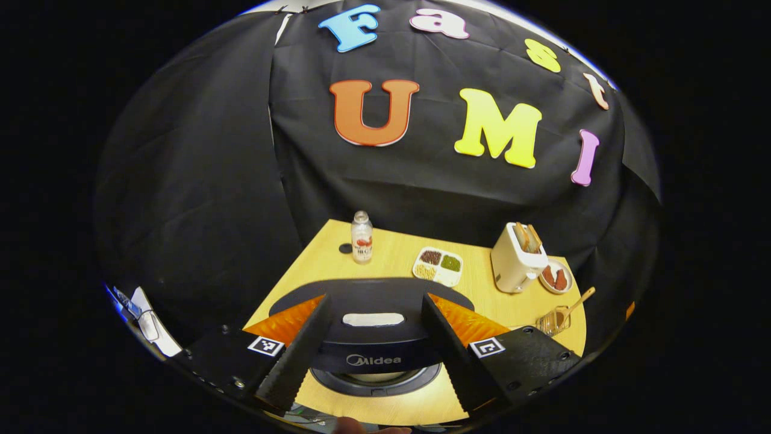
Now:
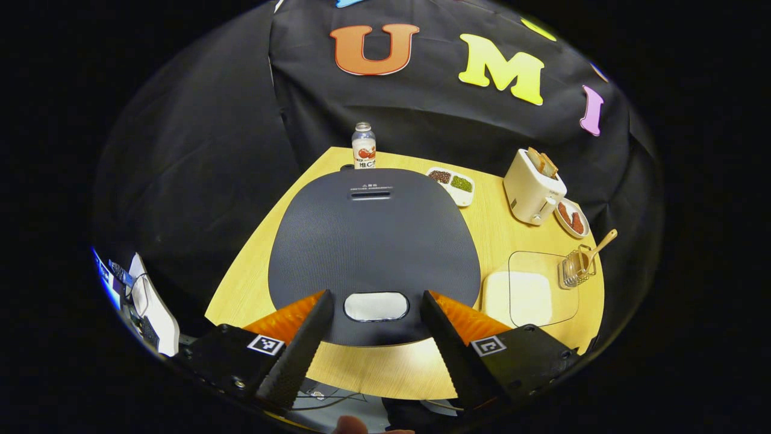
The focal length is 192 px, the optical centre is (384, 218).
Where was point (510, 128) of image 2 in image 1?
[500, 198]
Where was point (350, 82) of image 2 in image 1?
[349, 151]
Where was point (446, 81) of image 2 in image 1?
[442, 153]
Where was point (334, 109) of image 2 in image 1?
[333, 181]
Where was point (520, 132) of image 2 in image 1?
[510, 201]
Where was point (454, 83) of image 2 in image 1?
[450, 154]
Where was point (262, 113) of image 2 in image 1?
[263, 177]
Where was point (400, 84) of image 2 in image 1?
[397, 156]
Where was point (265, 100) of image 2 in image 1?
[266, 162]
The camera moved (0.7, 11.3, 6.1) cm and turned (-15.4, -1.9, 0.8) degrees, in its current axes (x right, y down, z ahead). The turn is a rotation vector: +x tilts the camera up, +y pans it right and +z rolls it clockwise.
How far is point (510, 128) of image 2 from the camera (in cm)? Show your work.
Same point in image 1: (500, 198)
Lens distortion: too large to triangulate
Depth: about 54.1 cm
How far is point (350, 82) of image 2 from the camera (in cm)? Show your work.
Same point in image 1: (349, 151)
Lens distortion: too large to triangulate
Depth: about 51.2 cm
